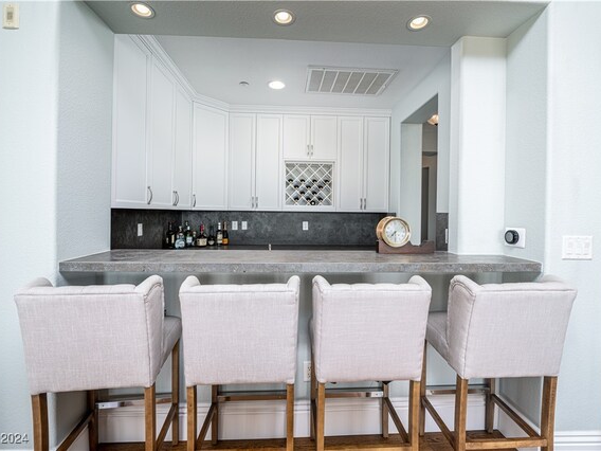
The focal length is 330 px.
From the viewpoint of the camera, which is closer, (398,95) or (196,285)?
(196,285)

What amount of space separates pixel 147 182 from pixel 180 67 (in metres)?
1.04

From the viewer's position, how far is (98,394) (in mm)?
1793

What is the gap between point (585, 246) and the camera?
1567mm

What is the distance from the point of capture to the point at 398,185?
3.44m

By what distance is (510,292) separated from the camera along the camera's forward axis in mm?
1207

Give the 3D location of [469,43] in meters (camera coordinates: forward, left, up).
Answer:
(1.82, -0.94, 1.01)

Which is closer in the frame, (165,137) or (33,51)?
(33,51)

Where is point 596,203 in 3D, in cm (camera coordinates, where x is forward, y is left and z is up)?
(157, -143, 10)

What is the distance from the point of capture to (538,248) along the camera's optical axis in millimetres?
1606

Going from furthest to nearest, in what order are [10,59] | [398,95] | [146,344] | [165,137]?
[398,95] > [165,137] > [10,59] > [146,344]

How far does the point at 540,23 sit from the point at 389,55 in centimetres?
98

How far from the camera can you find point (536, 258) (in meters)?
1.61

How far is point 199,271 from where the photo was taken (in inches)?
54.5

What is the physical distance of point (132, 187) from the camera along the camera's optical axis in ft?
7.02

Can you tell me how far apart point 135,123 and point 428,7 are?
5.92ft

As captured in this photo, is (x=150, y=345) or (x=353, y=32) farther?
(x=353, y=32)

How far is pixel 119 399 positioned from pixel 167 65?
232cm

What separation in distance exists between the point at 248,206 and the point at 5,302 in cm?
236

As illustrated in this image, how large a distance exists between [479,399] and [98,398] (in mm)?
2124

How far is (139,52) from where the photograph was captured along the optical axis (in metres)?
2.17

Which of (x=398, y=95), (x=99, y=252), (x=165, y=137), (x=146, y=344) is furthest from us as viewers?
(x=398, y=95)

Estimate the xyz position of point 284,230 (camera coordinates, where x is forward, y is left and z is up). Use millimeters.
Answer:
(3960, 194, -56)
